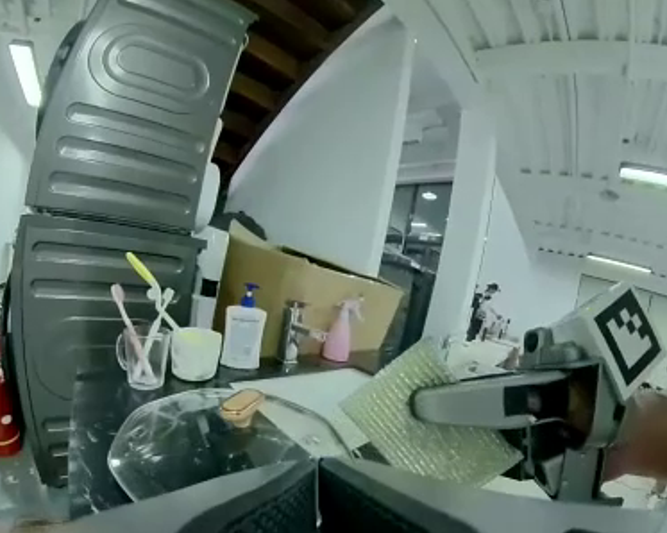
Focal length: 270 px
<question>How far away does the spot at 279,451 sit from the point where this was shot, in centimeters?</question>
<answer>29</answer>
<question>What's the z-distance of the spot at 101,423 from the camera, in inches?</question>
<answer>10</answer>
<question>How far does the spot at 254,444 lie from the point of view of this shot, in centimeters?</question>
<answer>30</answer>
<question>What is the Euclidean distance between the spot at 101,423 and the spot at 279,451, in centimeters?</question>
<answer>25</answer>
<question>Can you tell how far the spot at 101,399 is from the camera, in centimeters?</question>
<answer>29</answer>
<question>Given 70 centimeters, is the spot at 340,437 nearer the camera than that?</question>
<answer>Yes.</answer>
